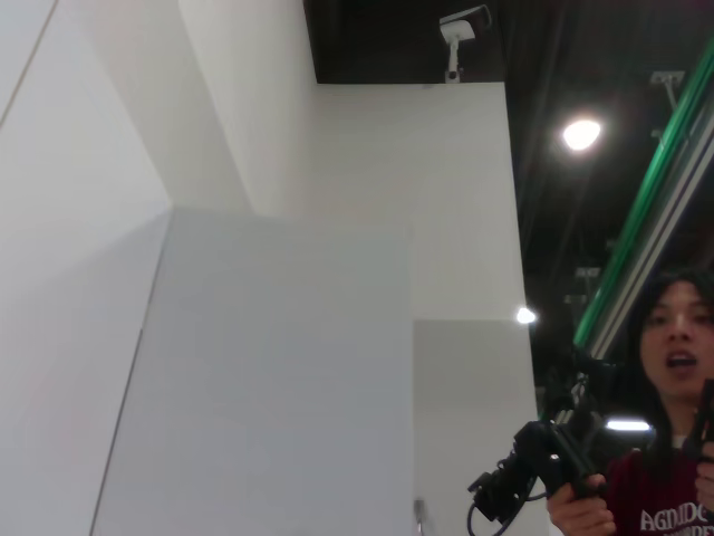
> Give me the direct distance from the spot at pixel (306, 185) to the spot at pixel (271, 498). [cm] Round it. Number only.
165
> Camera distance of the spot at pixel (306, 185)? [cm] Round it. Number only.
240
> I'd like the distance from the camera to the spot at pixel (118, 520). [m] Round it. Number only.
0.85
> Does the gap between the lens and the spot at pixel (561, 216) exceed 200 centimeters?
yes
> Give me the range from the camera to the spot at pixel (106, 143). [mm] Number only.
865
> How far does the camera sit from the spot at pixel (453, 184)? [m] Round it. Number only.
2.39
